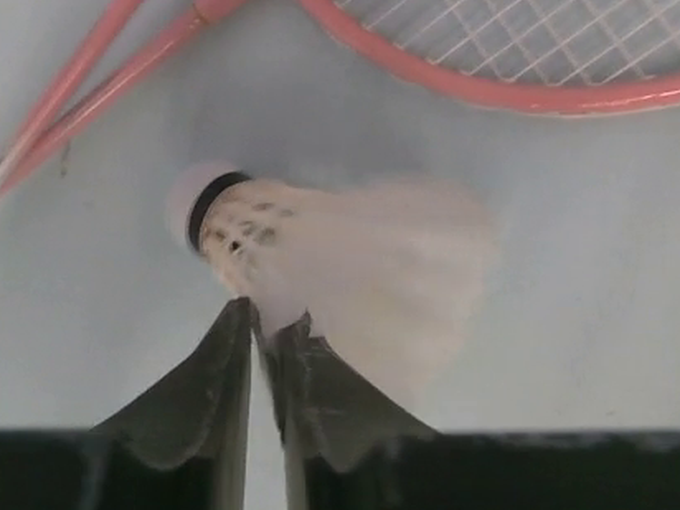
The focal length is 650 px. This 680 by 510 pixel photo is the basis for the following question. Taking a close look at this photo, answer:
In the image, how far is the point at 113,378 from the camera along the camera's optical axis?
0.681 feet

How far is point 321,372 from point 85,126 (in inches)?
5.56

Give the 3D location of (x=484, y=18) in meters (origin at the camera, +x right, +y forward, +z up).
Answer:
(0.036, 0.164, 0.060)

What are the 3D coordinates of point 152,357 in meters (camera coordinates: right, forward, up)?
(-0.060, 0.203, -0.033)

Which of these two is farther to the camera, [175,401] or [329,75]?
[329,75]

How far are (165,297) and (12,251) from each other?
0.062 meters

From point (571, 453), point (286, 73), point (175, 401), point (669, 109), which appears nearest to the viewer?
point (571, 453)

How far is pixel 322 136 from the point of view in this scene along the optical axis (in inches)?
7.09

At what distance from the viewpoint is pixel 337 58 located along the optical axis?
176mm

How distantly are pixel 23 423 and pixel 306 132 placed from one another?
144mm

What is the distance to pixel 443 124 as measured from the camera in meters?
0.172

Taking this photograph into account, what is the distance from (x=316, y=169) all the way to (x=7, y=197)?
0.111m

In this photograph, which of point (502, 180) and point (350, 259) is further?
point (502, 180)

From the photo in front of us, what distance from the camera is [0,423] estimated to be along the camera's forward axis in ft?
0.730

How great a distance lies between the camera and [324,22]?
0.556 ft

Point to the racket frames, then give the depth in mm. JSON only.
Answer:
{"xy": [514, 96], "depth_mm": 162}

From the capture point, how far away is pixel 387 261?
0.436 feet

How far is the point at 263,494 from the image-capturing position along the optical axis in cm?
12.0
